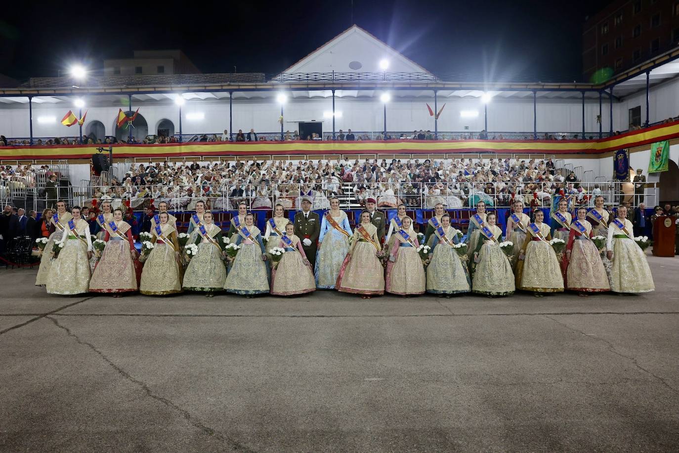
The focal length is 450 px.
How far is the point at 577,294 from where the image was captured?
873cm

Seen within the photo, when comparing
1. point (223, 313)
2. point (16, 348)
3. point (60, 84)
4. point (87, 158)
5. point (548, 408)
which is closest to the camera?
point (548, 408)

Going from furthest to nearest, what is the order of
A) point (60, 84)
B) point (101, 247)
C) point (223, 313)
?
point (60, 84)
point (101, 247)
point (223, 313)

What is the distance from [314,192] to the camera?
16.6 m

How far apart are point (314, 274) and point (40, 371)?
6.02m

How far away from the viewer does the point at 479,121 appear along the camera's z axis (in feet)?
95.6

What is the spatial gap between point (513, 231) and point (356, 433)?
312 inches

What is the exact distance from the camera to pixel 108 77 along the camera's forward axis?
34562mm

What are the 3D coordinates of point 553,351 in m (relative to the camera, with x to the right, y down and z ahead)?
(2.39, 1.40, 5.09)

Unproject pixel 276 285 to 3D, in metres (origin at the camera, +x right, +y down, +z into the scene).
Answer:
(-1.19, 1.12, 8.61)

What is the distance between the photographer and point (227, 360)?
4832 millimetres

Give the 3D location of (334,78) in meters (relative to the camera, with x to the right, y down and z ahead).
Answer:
(-0.32, -9.03, 27.84)

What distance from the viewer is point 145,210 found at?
605 inches

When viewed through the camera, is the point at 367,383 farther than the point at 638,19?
No

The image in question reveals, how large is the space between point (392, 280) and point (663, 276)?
7247 mm

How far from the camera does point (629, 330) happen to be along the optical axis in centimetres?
603

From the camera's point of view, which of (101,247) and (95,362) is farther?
(101,247)

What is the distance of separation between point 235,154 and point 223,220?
10.4m

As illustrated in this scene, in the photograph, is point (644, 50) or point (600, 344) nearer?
point (600, 344)

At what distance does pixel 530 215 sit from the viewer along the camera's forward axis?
1577 cm

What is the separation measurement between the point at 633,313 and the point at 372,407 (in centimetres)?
548

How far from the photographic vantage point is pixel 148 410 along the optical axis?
3.62 metres

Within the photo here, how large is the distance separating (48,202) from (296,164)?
37.9 ft
